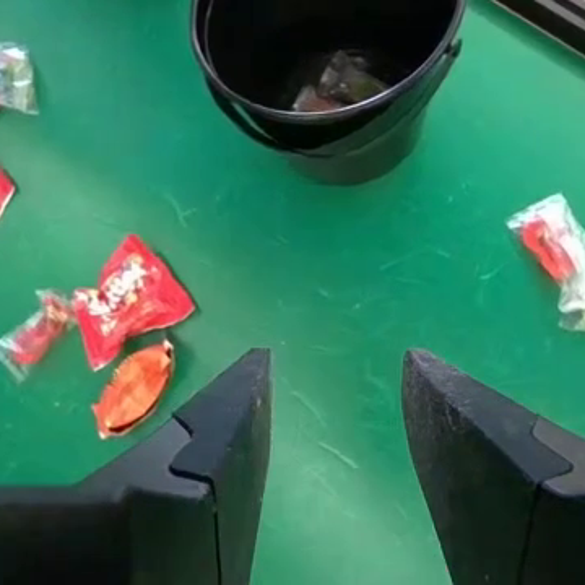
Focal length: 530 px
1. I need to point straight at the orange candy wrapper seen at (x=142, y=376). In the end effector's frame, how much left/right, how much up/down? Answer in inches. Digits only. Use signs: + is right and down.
[-4.5, 4.7]
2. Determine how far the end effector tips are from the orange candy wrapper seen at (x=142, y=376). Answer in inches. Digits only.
10.6
